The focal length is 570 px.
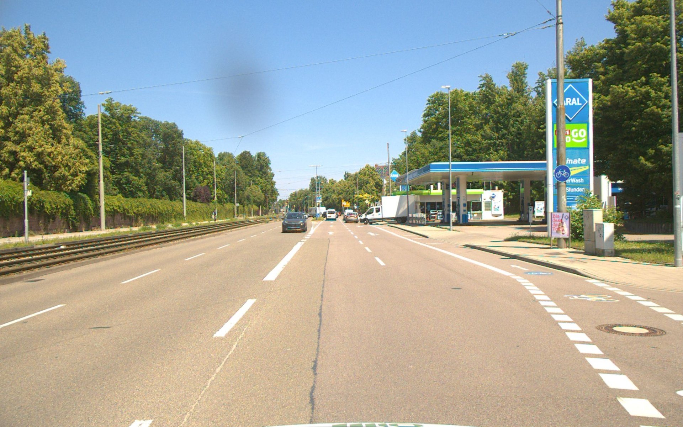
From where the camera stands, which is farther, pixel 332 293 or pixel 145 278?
pixel 145 278

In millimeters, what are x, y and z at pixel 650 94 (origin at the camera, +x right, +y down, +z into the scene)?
(17703, -6393, 33495)

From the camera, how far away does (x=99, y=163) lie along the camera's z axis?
2315 inches

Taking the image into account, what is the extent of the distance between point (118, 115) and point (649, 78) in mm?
56254

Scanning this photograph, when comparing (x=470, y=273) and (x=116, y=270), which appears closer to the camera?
(x=470, y=273)

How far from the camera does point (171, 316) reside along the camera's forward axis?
8.29 m

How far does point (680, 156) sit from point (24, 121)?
42.9m

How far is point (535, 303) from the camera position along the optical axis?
9.85m

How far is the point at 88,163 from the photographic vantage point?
46176 millimetres

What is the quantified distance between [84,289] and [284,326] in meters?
6.36

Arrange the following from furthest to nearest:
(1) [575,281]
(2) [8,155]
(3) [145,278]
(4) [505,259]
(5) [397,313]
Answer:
(2) [8,155] → (4) [505,259] → (3) [145,278] → (1) [575,281] → (5) [397,313]

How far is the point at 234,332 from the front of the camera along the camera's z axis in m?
6.97

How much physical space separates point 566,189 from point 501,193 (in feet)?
179

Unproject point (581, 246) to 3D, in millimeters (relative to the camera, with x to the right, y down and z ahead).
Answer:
(8270, 1238, 20227)

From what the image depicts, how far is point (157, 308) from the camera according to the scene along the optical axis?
9.18 metres

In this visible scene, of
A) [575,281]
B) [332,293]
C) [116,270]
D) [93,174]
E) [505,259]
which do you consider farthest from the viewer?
[93,174]

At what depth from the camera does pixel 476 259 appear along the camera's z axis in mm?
19145

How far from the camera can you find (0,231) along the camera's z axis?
116 feet

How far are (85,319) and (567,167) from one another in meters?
17.6

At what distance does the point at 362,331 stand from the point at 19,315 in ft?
17.7

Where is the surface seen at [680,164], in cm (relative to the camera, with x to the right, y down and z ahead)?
(961, -124, 1655)

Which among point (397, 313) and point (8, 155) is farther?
point (8, 155)

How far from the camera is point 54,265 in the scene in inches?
728
